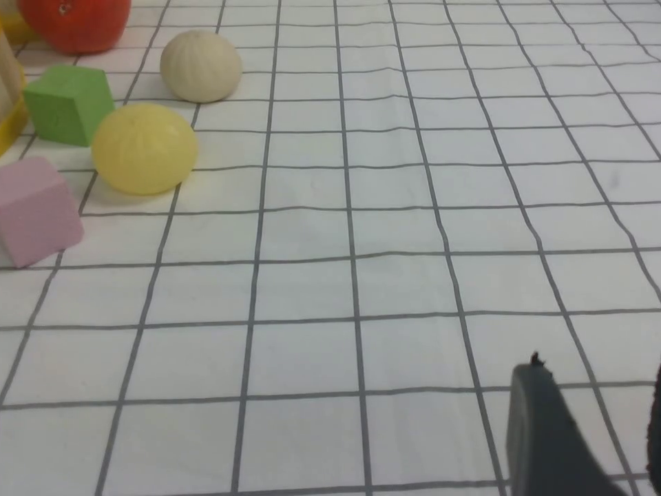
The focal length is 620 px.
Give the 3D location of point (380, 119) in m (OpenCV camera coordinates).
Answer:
(0.033, -0.084, 0.407)

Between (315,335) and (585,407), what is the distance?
0.115m

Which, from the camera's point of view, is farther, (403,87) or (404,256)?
(403,87)

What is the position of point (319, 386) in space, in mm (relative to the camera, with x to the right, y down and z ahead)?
(-5, 57, 255)

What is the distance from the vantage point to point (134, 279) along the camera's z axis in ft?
0.992

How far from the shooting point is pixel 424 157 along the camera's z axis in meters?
0.375

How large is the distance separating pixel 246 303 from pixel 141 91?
0.218 m

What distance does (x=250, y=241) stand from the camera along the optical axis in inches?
12.65

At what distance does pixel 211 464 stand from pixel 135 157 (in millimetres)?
171

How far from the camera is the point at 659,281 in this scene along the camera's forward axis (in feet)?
0.967

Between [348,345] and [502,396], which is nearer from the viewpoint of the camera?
[502,396]

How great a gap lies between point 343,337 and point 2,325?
0.495 feet

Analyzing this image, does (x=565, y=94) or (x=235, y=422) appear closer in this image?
(x=235, y=422)

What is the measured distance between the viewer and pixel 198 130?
39.9 cm

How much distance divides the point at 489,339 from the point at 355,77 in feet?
0.811

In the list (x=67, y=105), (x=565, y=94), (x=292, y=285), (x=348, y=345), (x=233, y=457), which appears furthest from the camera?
(x=565, y=94)

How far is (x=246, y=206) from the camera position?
1.122 ft

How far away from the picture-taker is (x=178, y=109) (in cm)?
41.8

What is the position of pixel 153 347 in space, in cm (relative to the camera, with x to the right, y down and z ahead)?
(-7.6, 4.3, 27.2)

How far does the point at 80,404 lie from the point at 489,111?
0.990 feet

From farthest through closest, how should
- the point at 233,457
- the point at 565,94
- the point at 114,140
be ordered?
the point at 565,94, the point at 114,140, the point at 233,457

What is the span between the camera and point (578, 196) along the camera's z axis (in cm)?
34.4

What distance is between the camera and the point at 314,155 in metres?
0.378
